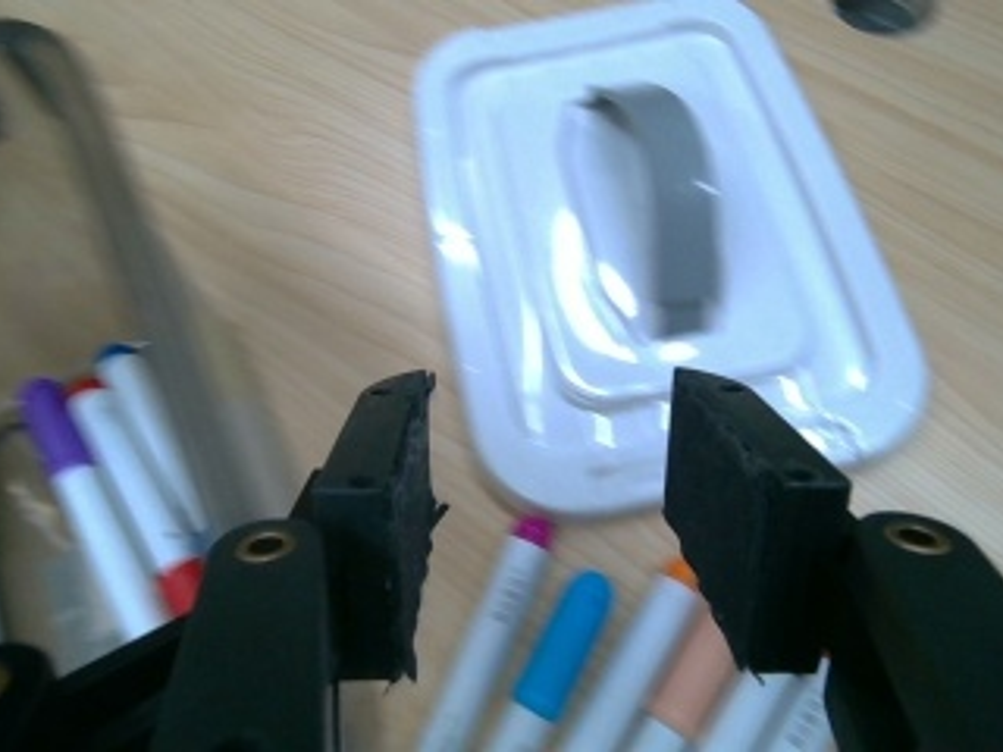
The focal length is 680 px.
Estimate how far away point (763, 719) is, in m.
0.205
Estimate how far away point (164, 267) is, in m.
0.150
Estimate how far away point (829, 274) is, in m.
0.266
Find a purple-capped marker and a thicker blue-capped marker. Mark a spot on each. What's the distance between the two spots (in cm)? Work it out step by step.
Purple-capped marker: at (64, 452), depth ≈ 24.7 cm
Thicker blue-capped marker: at (572, 634), depth ≈ 21.6 cm
Offset across the image ≈ 19.0 cm
Depth offset = 24.7 − 21.6 = 3.1 cm
Total distance = √(offset across the image² + depth offset²) = √(19.0² + 3.1²) = 19.3 cm
